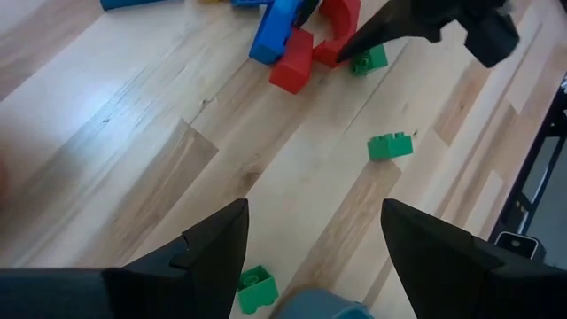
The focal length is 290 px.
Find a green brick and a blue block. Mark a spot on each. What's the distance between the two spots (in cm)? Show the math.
Green brick: at (257, 291), depth ≈ 23.0 cm
Blue block: at (275, 29), depth ≈ 23.5 cm
Offset in the image plane ≈ 21.3 cm
Depth offset = 23.5 - 23.0 = 0.5 cm
Total distance = √(offset in the image plane² + depth offset²) = √(21.3² + 0.5²) = 21.3 cm
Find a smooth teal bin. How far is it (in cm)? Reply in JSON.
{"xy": [314, 305], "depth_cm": 23.6}
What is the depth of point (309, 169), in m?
0.283
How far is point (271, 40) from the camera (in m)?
0.234
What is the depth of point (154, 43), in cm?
22.7
